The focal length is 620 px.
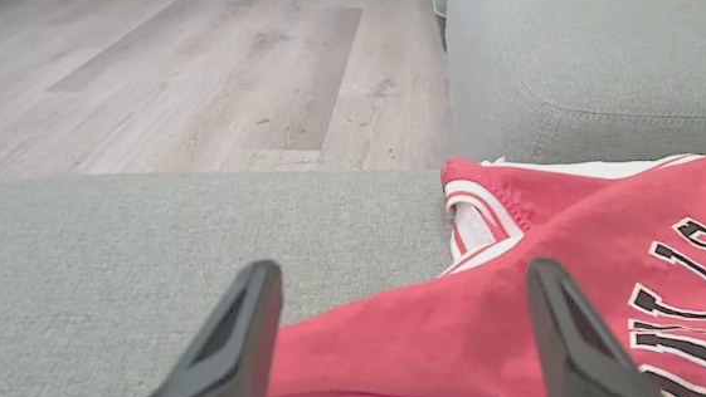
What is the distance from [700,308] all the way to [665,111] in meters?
0.393

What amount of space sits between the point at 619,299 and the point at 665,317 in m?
0.018

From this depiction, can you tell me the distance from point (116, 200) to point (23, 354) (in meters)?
0.136

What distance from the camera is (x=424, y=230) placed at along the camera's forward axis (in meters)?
0.310

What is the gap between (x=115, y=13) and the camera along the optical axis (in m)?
2.274

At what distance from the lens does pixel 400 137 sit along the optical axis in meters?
1.309

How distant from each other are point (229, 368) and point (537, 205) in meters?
0.234

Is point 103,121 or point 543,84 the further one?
point 103,121

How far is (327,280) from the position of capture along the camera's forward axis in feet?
0.895

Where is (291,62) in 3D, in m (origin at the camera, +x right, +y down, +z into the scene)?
(-0.167, -0.379, 1.753)

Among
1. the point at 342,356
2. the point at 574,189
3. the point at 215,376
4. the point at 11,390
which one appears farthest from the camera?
the point at 574,189

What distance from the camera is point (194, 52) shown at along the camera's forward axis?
72.59 inches

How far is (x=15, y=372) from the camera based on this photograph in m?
0.238

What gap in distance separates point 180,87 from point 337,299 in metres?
1.441

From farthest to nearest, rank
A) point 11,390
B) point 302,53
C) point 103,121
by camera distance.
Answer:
point 302,53
point 103,121
point 11,390

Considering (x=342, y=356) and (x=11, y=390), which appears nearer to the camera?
(x=342, y=356)

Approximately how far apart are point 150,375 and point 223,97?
53.52 inches

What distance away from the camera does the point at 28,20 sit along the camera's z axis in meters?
2.180

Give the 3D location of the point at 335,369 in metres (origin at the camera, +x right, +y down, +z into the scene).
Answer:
(-0.005, 0.049, 0.174)

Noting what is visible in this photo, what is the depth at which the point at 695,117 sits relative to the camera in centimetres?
55.9

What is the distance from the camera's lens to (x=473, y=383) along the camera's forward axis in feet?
0.564

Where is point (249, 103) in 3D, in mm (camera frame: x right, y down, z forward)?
(-239, -222, 1487)

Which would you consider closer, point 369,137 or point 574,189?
point 574,189
